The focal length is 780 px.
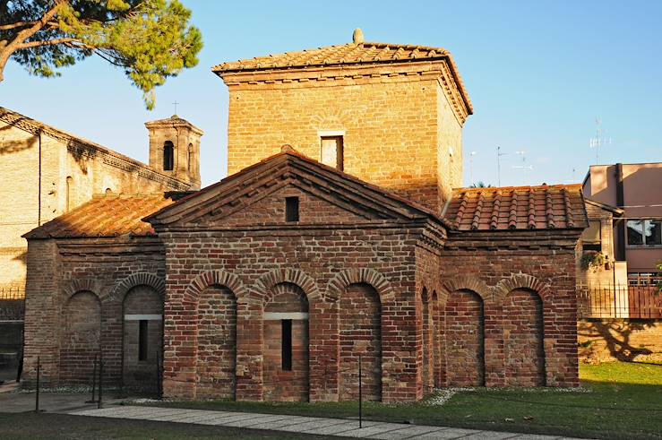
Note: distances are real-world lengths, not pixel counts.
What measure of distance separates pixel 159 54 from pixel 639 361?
1618cm

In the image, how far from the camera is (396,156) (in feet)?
64.5

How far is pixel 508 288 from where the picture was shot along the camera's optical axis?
18.0m

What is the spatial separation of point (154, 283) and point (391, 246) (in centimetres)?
643

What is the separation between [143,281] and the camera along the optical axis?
1886 centimetres

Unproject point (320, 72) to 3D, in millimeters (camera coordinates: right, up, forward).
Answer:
(-278, 3829, 20156)

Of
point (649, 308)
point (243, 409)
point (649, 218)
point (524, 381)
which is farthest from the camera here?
point (649, 218)

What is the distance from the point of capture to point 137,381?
1859cm

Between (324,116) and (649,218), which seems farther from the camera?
(649,218)

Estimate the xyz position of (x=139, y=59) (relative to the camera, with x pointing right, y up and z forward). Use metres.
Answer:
(-5.02, 4.20, 20.36)

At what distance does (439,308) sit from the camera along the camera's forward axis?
18.1 meters

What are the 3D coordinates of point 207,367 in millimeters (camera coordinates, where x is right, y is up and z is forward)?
(-2547, -3046, 16031)

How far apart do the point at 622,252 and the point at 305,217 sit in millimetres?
30726

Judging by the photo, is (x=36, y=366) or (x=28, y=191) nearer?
(x=36, y=366)

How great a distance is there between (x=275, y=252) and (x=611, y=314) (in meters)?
13.8

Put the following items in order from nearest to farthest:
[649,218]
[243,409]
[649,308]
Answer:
[243,409] → [649,308] → [649,218]

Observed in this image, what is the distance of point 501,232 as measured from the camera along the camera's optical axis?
17.9m

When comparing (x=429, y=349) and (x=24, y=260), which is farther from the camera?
(x=24, y=260)

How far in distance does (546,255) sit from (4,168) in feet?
67.3

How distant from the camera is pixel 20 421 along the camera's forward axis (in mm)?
13516

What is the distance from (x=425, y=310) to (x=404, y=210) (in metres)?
2.74

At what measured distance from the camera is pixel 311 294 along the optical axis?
51.6ft

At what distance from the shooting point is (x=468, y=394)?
55.0 feet
